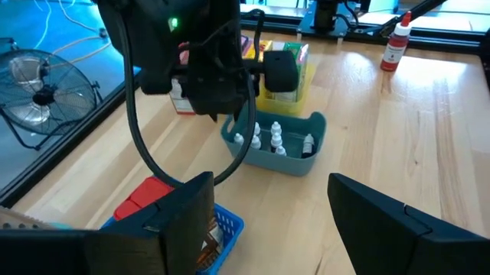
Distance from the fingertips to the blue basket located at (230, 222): 218 millimetres.
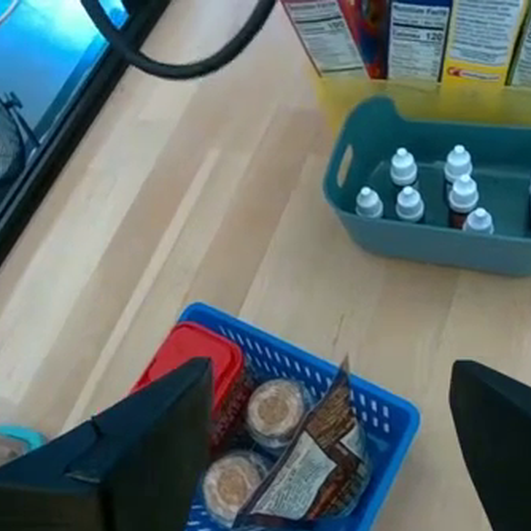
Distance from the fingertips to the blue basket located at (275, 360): 200 millimetres.
